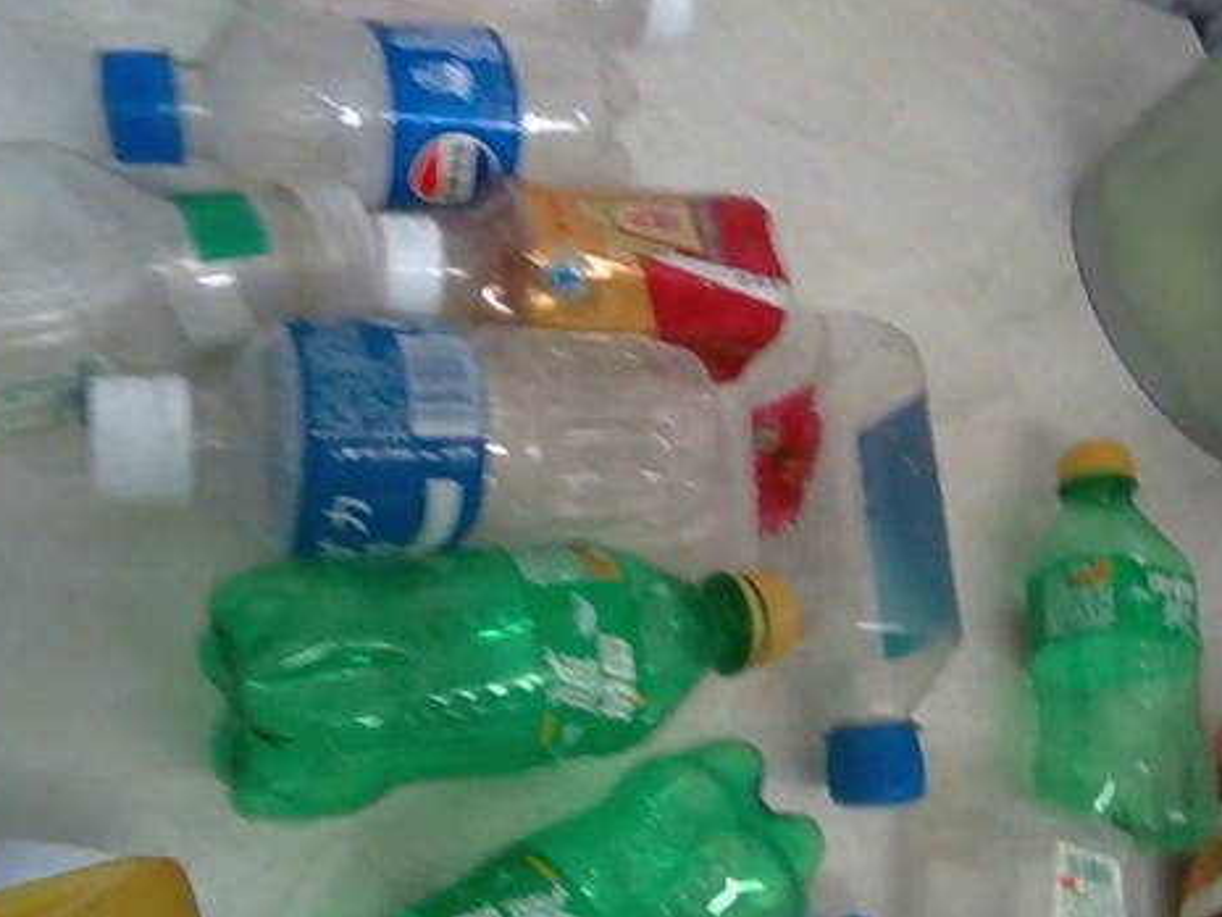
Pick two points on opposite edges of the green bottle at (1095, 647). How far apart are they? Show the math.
True size ~ 5.8 cm
Endpoints: (1032, 650), (1200, 644)
Size in pixels = sqrt((1200 - 1032)**2 + (650 - 644)**2) = 168 px
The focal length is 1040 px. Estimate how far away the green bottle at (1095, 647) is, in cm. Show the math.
Depth = focal length * true size / size in pixels = 1040 * 5.8 / 168 = 35.9 cm
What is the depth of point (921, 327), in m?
0.46
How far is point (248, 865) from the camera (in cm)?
25.5
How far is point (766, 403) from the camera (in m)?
0.38
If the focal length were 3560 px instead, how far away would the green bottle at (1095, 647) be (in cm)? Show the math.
Depth = focal length * true size / size in pixels = 3560 * 5.8 / 168 = 122.9 cm
